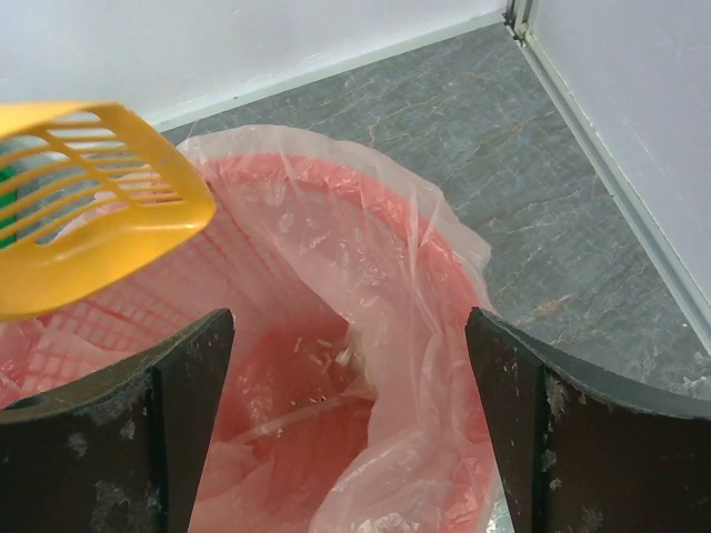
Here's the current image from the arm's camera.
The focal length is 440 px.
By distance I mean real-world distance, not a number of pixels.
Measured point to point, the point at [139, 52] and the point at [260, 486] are 49.5 cm apart.
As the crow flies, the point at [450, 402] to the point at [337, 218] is 11.4 cm.
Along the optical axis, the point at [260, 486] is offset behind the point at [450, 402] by 13.2 cm.
